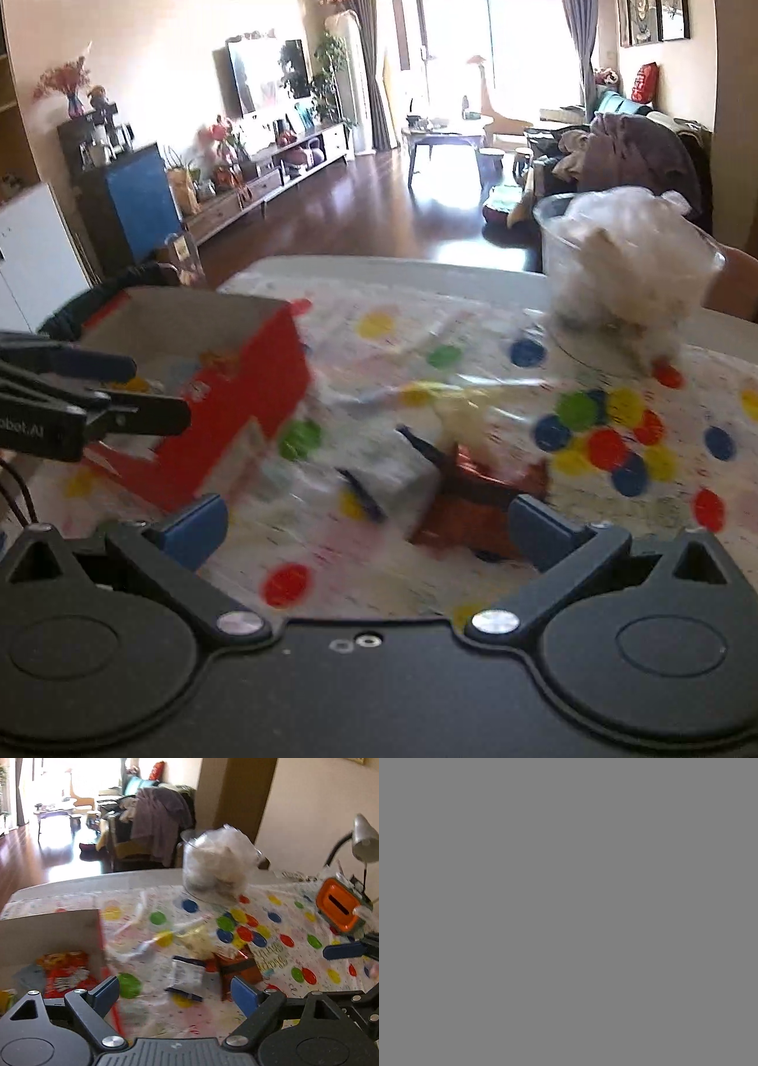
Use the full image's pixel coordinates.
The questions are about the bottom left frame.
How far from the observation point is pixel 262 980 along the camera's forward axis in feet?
1.294

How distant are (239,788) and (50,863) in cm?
241.0

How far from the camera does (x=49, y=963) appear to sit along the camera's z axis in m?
0.275

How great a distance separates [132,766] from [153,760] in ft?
3.706

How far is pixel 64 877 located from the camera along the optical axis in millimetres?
1937

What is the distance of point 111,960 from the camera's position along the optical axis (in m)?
0.367

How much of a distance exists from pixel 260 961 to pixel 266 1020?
1.292ft

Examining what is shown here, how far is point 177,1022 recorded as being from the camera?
11.72 inches

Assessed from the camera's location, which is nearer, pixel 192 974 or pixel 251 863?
pixel 192 974

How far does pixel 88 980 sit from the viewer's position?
0.287 m

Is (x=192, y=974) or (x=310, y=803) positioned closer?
(x=192, y=974)

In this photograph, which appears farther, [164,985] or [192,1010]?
[164,985]

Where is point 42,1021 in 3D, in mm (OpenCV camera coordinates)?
(-53, 39, 55)

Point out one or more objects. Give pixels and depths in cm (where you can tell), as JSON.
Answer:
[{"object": "pale yellow bag", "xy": [195, 938], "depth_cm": 40.0}, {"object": "red cardboard box", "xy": [37, 935], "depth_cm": 29.0}, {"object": "orange box", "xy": [339, 907], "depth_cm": 58.6}, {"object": "grey desk lamp", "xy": [367, 839]}, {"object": "red packet", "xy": [240, 966], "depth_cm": 35.2}]

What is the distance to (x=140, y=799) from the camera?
5.772ft

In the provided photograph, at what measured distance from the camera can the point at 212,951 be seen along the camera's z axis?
398 mm

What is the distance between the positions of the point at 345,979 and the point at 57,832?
395.6cm

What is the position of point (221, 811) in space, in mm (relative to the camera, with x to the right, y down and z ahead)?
(374, -1140, 2196)
